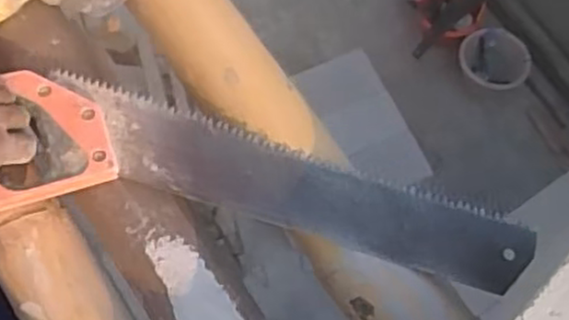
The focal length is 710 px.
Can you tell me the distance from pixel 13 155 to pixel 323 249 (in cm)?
25.6

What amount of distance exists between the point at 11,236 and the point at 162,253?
121 mm

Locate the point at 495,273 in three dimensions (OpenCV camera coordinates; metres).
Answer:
(0.176, 0.095, 0.591)

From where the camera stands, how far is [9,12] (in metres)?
0.61

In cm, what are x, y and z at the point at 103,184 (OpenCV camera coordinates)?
(-14.9, 2.0, 58.5)

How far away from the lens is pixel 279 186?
0.60 metres

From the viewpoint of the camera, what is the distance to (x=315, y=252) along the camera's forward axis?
0.59 metres

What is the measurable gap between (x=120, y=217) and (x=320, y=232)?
16.5cm

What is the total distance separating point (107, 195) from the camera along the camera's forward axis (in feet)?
1.93

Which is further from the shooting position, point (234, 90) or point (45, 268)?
point (234, 90)

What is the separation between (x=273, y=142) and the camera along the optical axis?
608 mm

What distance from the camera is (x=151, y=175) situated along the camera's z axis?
1.918ft

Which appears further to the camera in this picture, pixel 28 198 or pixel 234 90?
pixel 234 90

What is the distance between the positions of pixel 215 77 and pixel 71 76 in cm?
12.3

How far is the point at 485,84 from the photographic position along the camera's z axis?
286.6cm

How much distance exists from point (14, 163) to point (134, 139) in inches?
3.79

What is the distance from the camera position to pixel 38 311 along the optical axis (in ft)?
1.84

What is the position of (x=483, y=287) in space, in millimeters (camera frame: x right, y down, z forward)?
(166, 106, 589)

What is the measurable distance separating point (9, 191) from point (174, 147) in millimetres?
134

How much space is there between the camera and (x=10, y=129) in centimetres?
55.0
